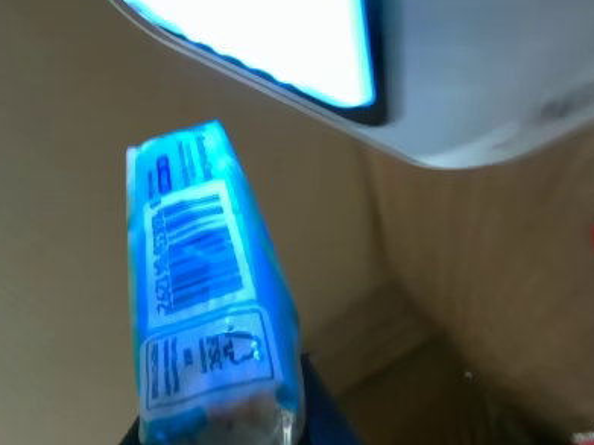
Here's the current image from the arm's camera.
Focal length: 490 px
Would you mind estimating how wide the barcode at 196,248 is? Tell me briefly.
Close to 14mm.
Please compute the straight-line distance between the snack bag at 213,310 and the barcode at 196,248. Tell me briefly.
Straight line: 11mm.
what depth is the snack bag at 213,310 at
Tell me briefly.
Approximately 71mm.
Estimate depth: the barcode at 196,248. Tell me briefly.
About 79mm.
